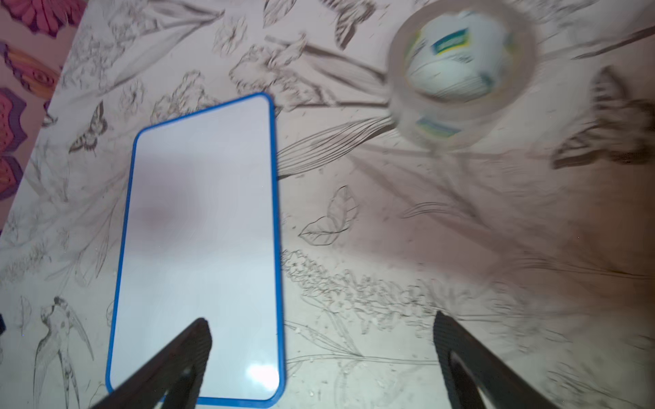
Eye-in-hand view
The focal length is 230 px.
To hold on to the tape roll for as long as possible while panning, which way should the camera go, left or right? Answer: right
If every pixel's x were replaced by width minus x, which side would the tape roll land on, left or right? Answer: left
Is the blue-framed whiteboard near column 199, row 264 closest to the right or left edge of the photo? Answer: left
